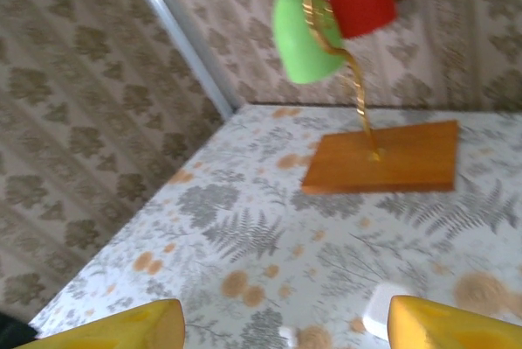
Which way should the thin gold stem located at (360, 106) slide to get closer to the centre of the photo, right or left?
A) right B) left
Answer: B
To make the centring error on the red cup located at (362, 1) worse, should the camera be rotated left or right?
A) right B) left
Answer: B
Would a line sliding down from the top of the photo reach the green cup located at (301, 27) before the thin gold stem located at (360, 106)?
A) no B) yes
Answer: B
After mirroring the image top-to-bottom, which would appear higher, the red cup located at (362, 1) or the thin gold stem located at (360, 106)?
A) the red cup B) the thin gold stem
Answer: B
